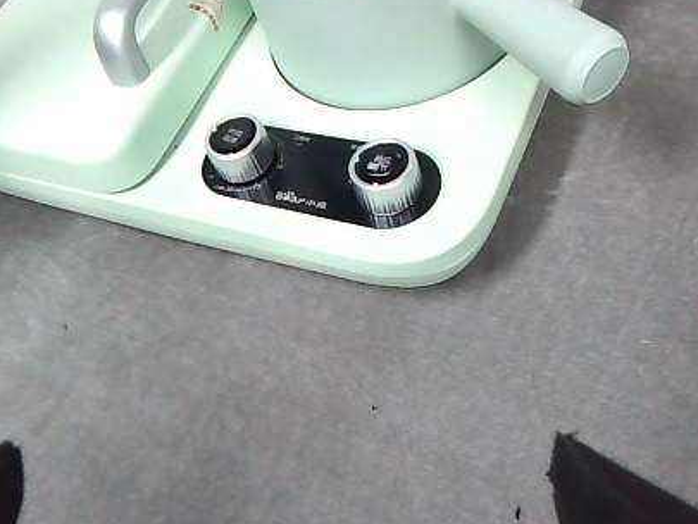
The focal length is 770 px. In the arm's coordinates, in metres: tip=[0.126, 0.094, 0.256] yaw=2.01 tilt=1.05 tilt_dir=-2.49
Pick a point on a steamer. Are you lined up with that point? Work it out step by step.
Steamer: at (411, 23)
Going straight down, the gripper lands: below the image
Error right in the image ≈ 0.018 m
Error up in the image ≈ 0.270 m
Image right, in the arm's axes = (cos(yaw), sin(yaw)) = (cos(2.01), sin(2.01)) = (-0.425, 0.905)
Image up, in the arm's axes = (-sin(yaw), cos(yaw)) = (-0.905, -0.425)
Move = error right · image right + error up · image up = 0.018 · (-0.425, 0.905) + 0.270 · (-0.905, -0.425) = (-0.252, -0.098) m
New position = tip + move = (0.126, 0.094) + (-0.252, -0.098) = (-0.126, -0.004) m
Distance to move = √((-0.252)² + (-0.098)²) = 0.270 m
Lined up (within 0.02 m)? 0.270 ≥ 0.02, so no
